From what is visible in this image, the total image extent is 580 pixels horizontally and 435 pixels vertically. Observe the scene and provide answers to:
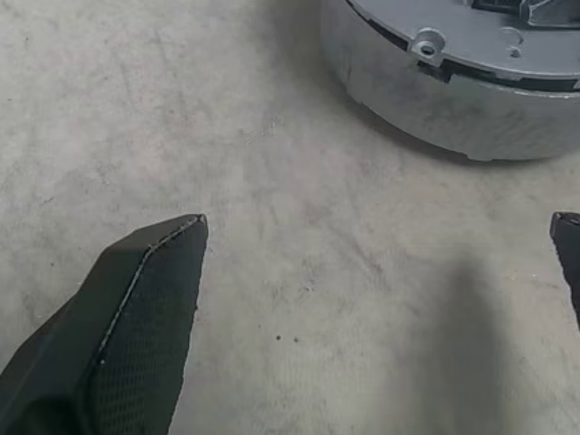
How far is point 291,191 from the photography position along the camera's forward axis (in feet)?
0.36

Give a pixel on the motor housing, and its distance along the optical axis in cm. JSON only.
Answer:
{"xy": [497, 58], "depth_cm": 9.0}

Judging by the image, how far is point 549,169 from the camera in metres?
0.11

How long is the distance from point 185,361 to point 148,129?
5.1 cm

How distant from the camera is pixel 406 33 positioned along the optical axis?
0.09m

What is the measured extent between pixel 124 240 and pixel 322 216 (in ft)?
0.13

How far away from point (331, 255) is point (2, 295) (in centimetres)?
6.0

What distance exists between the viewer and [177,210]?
4.26 inches

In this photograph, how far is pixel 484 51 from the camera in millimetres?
90

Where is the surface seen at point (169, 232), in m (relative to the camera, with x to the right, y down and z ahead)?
(-0.019, 0.002, 0.085)

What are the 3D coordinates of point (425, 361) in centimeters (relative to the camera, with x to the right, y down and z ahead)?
(2.4, 2.5, 9.4)

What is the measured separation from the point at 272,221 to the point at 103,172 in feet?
0.12

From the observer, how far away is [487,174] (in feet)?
0.37

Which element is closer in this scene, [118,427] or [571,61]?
[118,427]

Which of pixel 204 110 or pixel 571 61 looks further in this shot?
pixel 204 110

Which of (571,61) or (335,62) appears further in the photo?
(335,62)

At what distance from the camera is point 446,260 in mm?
104

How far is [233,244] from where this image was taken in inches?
4.12
